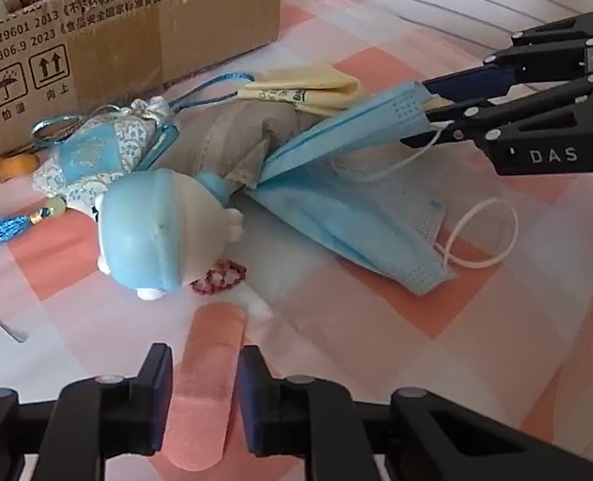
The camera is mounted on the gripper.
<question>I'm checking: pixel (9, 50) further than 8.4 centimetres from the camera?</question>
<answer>Yep.</answer>
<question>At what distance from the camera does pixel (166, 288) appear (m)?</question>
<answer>0.183 metres.</answer>
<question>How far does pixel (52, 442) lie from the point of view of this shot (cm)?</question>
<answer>7.1 centimetres.</answer>
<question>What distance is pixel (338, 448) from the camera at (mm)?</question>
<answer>78 millimetres.</answer>
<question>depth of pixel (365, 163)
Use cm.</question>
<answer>26.3 centimetres.</answer>
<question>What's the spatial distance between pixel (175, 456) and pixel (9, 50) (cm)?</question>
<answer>18.9 centimetres.</answer>
